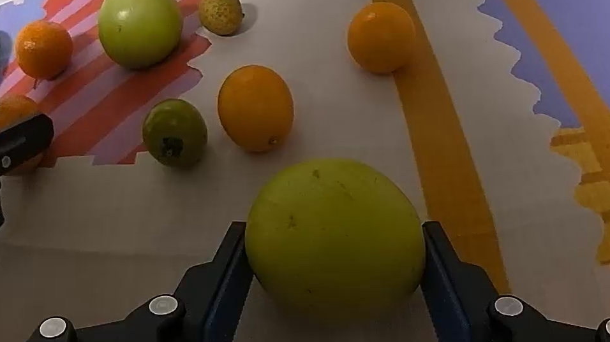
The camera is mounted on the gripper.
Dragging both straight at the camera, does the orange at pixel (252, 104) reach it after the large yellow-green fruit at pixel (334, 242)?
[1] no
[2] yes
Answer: 2
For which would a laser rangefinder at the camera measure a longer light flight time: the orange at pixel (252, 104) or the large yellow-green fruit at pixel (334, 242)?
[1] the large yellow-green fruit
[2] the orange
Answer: 2
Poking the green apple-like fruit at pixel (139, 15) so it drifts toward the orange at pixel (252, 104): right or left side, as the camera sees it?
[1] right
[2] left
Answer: 2
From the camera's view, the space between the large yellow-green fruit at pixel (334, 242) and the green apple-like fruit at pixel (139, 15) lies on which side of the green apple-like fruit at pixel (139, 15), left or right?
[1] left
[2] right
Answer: 2
